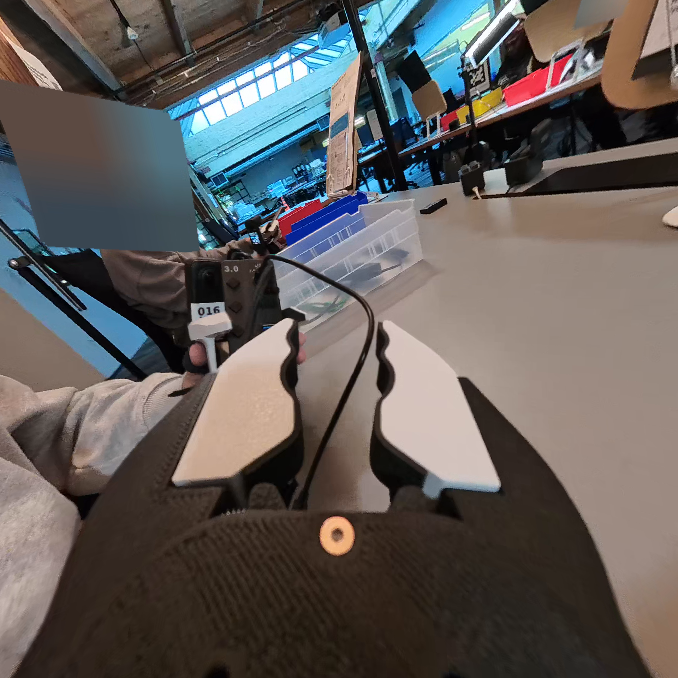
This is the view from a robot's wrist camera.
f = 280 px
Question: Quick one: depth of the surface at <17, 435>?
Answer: 12.1 inches

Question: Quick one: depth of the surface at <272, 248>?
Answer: 44.0 inches

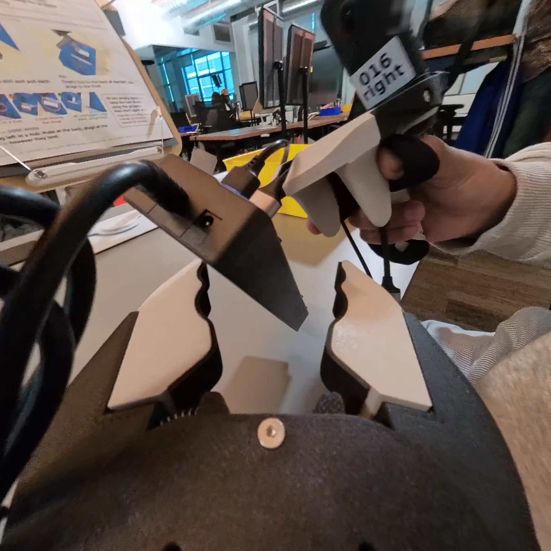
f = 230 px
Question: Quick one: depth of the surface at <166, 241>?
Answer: 17.4 inches

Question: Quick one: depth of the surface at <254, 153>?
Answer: 22.0 inches

